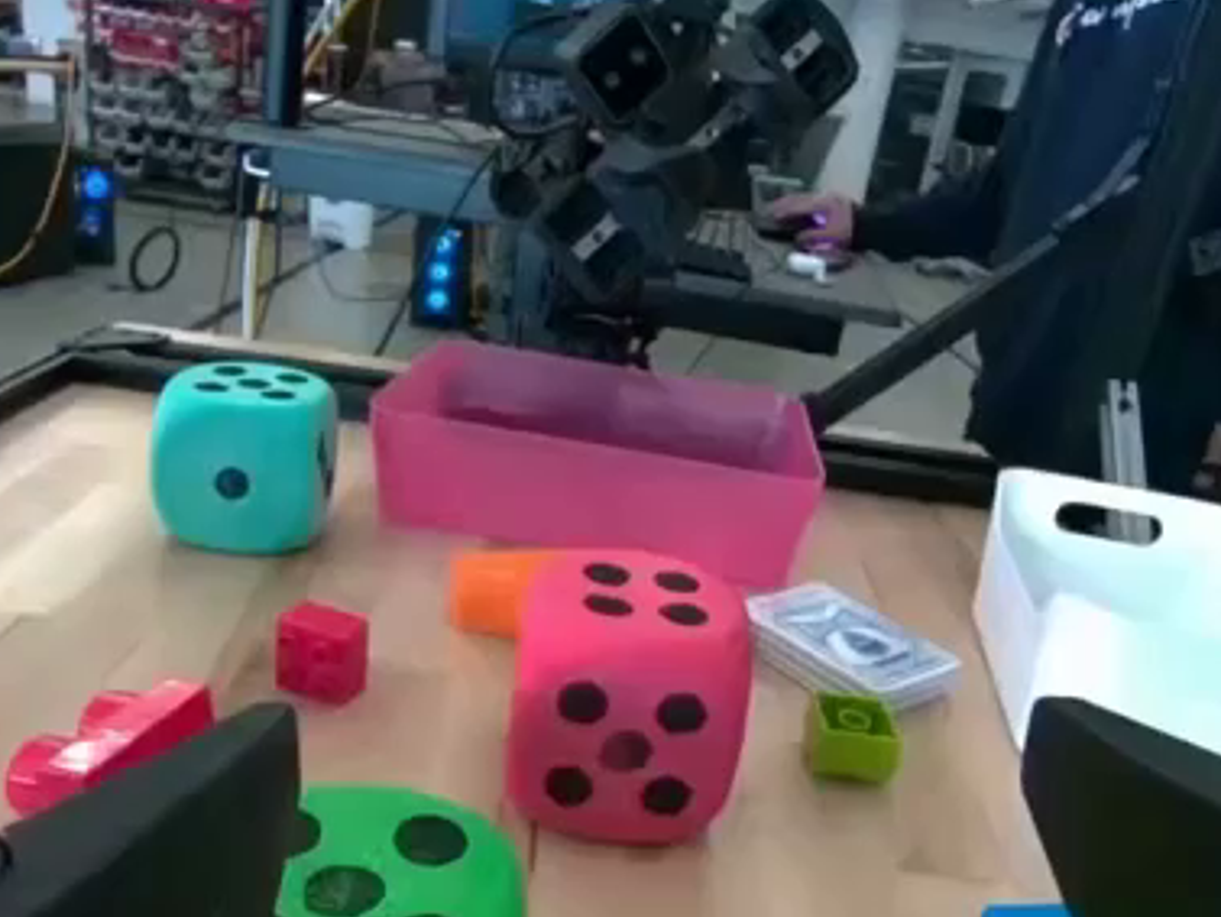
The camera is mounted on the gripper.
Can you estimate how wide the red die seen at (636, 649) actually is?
7.6 cm

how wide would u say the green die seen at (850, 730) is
3.7 cm

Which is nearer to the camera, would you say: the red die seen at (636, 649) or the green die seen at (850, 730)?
The red die

